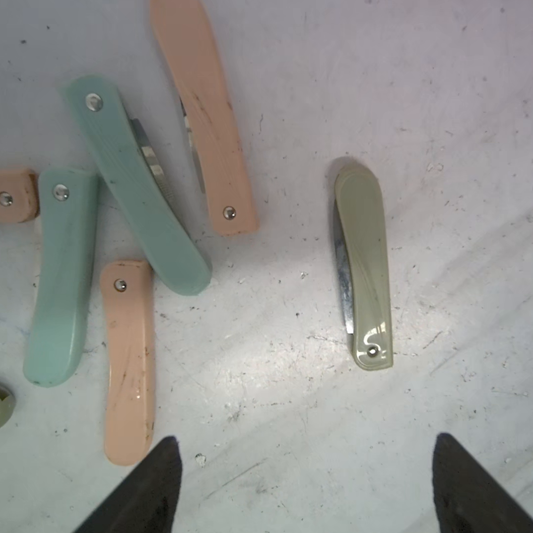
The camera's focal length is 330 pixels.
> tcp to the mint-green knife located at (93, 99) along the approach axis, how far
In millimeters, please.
89mm
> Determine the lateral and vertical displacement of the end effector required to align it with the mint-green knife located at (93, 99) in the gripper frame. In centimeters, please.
Left by 8.2cm and up by 8.1cm
